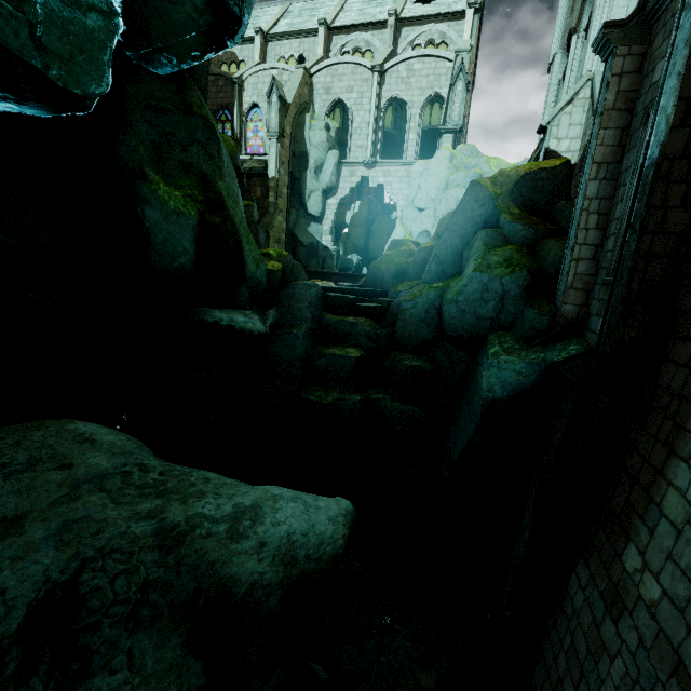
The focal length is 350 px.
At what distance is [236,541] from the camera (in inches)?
152

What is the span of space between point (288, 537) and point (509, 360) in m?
6.20

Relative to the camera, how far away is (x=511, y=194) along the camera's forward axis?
1029 cm

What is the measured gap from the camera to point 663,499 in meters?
4.16

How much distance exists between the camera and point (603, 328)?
5.61 m

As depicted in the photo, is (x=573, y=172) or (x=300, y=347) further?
(x=573, y=172)

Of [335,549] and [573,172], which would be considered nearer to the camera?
[335,549]

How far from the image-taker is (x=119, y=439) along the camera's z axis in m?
5.53

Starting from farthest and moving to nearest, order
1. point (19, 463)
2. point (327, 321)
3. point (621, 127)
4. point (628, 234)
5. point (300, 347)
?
1. point (327, 321)
2. point (300, 347)
3. point (621, 127)
4. point (628, 234)
5. point (19, 463)

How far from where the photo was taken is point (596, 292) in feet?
24.8

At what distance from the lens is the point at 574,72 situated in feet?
44.5

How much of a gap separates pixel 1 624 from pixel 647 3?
12996mm

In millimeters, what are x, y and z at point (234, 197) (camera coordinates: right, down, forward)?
(-3091, -4146, 9648)

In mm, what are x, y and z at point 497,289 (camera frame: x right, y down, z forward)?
(3921, -1437, 8930)

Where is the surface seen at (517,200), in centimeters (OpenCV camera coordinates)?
(513, -432, 1029)

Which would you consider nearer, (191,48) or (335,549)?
(335,549)

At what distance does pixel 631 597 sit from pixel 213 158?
11.8 m

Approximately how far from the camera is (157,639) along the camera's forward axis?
3131 mm

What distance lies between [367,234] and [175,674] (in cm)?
4153

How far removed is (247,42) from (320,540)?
4111 centimetres

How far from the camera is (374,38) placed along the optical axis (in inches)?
1113

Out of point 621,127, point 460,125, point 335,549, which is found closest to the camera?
point 335,549

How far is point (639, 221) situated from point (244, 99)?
32.9m
